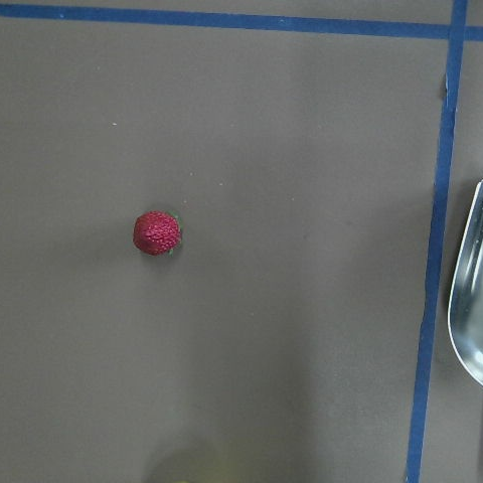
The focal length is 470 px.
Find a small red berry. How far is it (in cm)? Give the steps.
Pixel: (157, 230)
Edges: (134, 233), (180, 233)
Span in pixels = 180 - 134 = 46 px
Real span ≈ 3.1 cm
Distance = focal length * real span / span in pixels = 470 * 3.1 / 46 = 31.7 cm
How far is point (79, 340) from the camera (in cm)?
35.2
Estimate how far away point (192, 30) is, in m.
0.335
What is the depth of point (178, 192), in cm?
34.1
